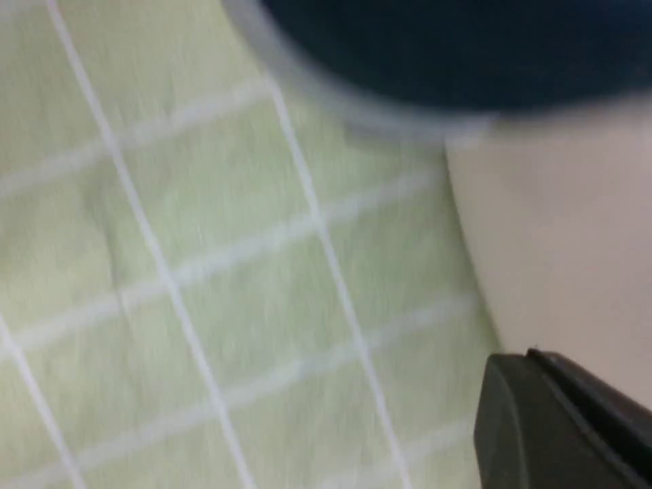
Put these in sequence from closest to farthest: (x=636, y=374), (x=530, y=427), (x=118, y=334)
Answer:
(x=530, y=427)
(x=636, y=374)
(x=118, y=334)

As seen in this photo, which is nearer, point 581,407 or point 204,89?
point 581,407

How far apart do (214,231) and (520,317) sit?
0.09m

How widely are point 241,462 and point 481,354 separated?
0.283ft

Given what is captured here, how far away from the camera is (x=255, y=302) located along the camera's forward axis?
0.620ft

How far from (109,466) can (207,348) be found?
0.05m

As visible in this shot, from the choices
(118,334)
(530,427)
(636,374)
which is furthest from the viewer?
(118,334)

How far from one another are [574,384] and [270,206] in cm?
10.4

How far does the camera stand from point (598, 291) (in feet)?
0.53

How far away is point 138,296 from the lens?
7.13 inches

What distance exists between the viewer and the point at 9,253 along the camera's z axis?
0.562 feet

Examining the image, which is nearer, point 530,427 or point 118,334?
point 530,427

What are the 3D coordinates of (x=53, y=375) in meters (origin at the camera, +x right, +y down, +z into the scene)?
(-0.082, 0.040, 0.180)

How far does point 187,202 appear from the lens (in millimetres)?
180

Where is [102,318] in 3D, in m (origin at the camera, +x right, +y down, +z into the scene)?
(-0.067, 0.022, 0.180)

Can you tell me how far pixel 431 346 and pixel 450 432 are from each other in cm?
3.1

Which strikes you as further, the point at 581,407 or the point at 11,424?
the point at 11,424

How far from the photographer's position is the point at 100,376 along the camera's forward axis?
7.19 inches

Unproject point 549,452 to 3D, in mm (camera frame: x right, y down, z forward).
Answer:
(32, 30, 89)

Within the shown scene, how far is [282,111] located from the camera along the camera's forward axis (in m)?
0.18

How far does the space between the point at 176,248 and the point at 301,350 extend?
51 millimetres

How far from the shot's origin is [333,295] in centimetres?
19.4

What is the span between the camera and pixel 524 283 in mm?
175
